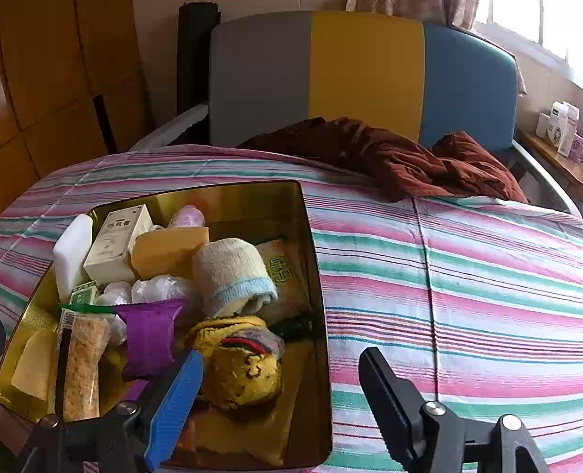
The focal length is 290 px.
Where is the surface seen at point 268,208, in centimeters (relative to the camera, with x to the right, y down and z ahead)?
(-2.6, -3.3, 33.2)

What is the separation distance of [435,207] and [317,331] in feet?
0.948

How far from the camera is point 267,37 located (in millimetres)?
813

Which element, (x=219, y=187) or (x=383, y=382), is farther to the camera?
(x=219, y=187)

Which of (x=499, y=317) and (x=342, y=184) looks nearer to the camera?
(x=499, y=317)

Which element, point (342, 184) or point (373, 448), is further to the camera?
point (342, 184)

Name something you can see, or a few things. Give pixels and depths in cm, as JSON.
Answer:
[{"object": "mustard-yellow knitted pouch", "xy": [242, 368], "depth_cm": 14.3}, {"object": "crumpled maroon cloth", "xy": [384, 154], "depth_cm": 38.4}]

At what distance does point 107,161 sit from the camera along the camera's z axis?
1.917ft

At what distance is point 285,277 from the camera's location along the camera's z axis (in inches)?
9.45

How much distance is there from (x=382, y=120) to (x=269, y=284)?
2.742 ft

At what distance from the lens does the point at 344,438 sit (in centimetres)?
15.4

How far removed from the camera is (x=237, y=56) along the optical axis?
2.828ft

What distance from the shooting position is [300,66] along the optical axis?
2.733 feet

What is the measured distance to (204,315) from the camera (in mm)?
211

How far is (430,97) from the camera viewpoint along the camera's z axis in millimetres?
776

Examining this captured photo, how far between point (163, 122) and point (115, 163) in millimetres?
921

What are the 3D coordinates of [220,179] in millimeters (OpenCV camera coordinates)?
(-111, -92, 437)

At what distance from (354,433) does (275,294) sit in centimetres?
11.5
